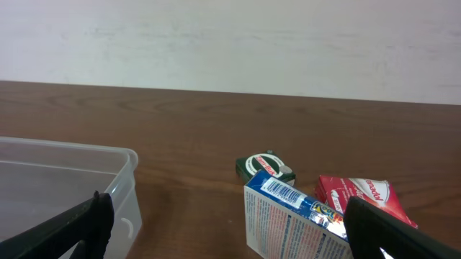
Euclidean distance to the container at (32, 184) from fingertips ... 37.7 cm
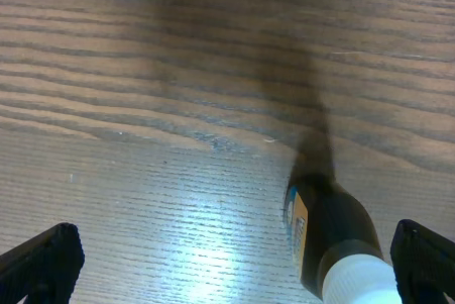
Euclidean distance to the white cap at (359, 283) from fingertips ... 4.7 cm
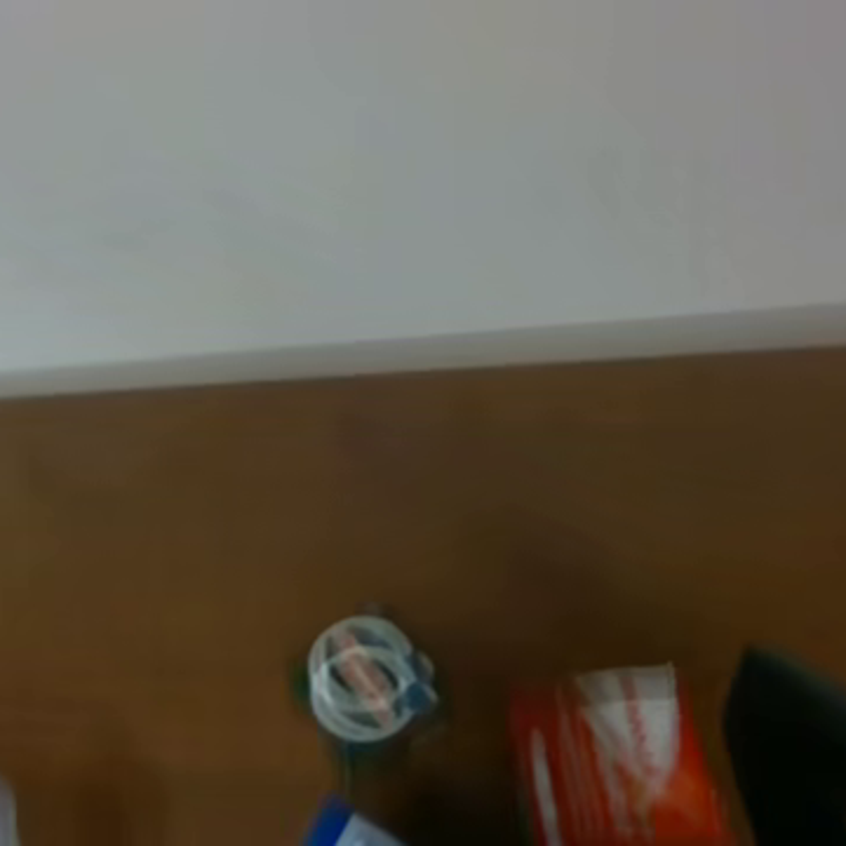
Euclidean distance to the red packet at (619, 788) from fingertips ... 29.5 cm
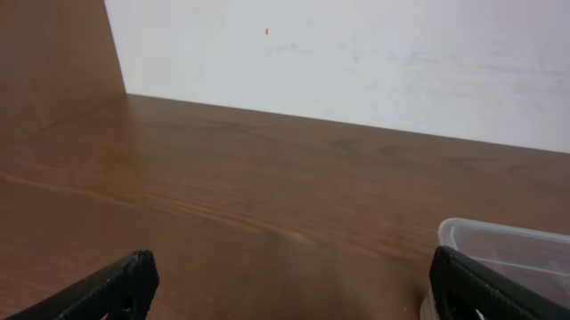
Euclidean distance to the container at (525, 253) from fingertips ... 21.5 cm
